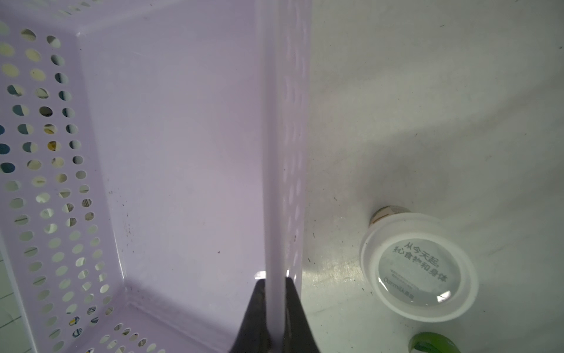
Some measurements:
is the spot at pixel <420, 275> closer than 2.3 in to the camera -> no
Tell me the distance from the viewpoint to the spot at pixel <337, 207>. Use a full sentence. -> The spot at pixel <337, 207> appears at a camera distance of 8.8 in.
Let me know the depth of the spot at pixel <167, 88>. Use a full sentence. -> The scene depth at the spot at pixel <167, 88> is 6.1 in.
